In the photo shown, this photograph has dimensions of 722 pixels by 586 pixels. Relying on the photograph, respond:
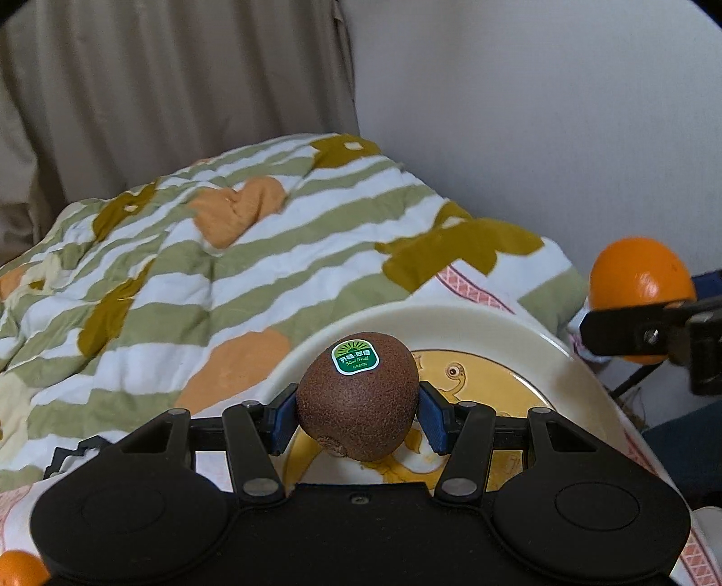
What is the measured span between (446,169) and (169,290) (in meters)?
0.725

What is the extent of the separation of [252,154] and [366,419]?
98.9cm

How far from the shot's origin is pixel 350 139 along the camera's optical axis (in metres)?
0.890

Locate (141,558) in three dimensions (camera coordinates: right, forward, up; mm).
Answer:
(-35, 35, -39)

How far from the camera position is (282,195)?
2.246 feet

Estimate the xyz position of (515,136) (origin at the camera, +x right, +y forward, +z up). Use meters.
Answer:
(0.321, 0.580, 0.371)

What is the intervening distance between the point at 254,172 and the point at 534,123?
2.198ft

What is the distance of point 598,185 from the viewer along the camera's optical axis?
467 millimetres

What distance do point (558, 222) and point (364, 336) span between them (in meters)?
0.639

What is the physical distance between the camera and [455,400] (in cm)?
18.4

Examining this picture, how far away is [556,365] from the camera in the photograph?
172 mm

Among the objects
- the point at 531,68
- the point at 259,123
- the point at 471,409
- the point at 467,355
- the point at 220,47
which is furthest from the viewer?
the point at 259,123

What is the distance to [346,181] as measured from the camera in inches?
27.70

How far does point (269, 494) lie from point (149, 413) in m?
0.415

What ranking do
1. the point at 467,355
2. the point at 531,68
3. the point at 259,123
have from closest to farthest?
the point at 467,355, the point at 531,68, the point at 259,123

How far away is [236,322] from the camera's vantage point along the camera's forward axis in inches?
18.93

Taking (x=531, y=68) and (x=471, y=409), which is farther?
(x=531, y=68)

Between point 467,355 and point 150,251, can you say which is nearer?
point 467,355

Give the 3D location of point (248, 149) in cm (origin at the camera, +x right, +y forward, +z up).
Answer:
(-35.0, 92.3, 51.6)

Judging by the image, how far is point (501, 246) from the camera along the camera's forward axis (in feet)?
1.313

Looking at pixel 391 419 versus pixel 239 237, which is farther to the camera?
pixel 239 237

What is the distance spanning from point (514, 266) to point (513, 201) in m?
0.387

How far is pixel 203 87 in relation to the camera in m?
0.835
